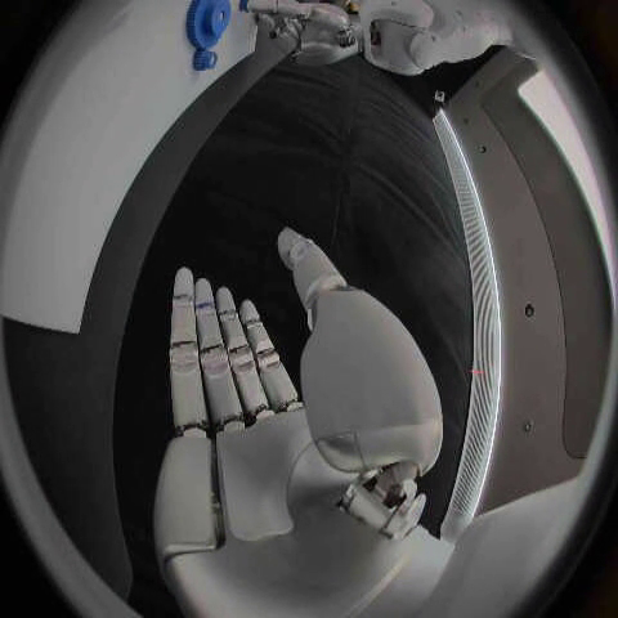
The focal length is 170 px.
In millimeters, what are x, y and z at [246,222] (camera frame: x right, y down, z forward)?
(-214, -263, 600)

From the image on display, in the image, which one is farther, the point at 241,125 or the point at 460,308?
the point at 460,308

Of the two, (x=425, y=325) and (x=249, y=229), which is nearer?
(x=249, y=229)

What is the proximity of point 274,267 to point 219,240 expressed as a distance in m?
0.22

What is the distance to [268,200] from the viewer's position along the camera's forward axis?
638 millimetres

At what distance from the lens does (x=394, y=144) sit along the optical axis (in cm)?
101.8

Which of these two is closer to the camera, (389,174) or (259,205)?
(259,205)

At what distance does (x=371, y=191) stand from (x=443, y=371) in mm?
911

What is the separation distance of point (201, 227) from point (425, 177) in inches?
64.10

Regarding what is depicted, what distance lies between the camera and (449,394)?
782 mm

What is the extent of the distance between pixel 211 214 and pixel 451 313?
1.36 m

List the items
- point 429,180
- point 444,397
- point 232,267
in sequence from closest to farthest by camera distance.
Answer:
point 232,267 < point 444,397 < point 429,180

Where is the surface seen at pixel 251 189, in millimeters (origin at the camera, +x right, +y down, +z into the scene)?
(-211, -390, 625)

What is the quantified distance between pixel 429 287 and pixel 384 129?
108.8cm

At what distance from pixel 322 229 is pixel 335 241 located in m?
0.07

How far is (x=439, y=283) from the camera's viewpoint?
0.88 m

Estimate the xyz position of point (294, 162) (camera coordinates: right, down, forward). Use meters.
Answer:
(-0.044, -0.552, 0.705)

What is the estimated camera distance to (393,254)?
78.4 cm

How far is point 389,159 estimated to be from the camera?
94.4 centimetres

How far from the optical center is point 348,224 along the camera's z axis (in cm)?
72.9

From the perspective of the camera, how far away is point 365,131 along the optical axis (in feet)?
3.03

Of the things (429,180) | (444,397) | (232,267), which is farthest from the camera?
(429,180)

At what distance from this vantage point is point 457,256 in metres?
1.02
